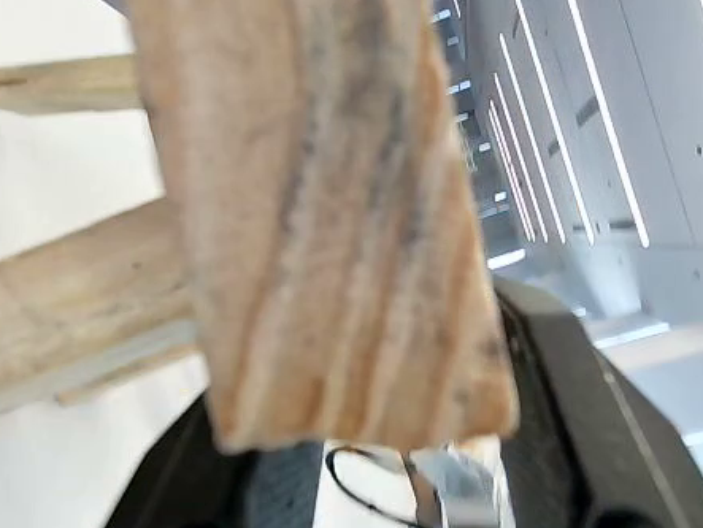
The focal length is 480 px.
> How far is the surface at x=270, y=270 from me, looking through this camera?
Roughly 2.3 in.
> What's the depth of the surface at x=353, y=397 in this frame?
The camera is 2.3 in from the surface at x=353, y=397.
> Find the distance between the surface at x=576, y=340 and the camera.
Maybe 2.6 in.
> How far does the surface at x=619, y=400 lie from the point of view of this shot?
Maybe 2.3 in.
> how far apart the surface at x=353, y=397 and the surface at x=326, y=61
Looks like 1.6 in.
